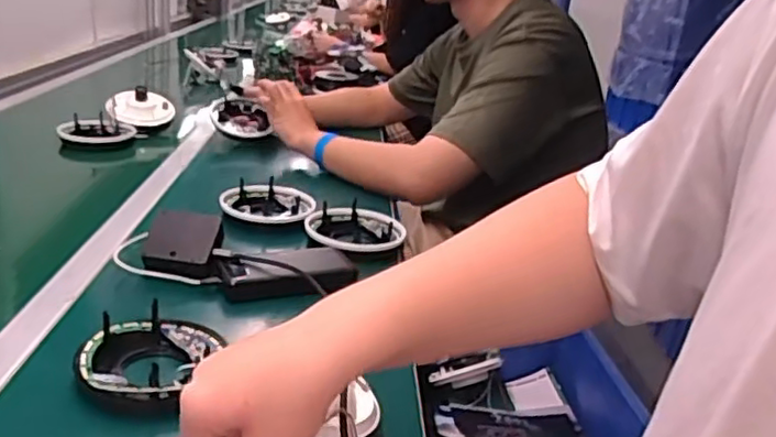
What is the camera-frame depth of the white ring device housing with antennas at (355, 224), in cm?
93.5
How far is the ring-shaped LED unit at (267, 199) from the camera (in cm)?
100.6
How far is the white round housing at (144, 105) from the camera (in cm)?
136.1
